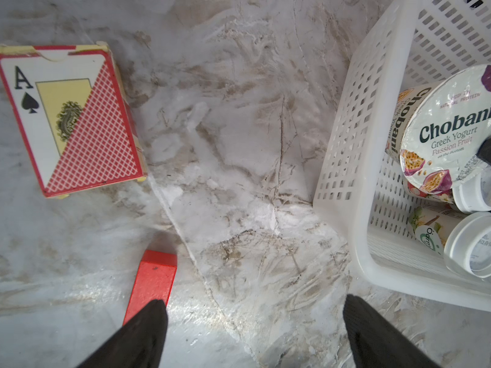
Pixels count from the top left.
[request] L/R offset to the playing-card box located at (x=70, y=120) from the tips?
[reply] left 131 millimetres
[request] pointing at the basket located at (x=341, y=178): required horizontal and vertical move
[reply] right 72 millimetres / up 18 millimetres
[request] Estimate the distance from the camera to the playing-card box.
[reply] about 145 millimetres
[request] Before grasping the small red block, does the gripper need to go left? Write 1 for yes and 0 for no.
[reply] 1
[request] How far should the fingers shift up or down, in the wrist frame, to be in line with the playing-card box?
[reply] up 64 millimetres
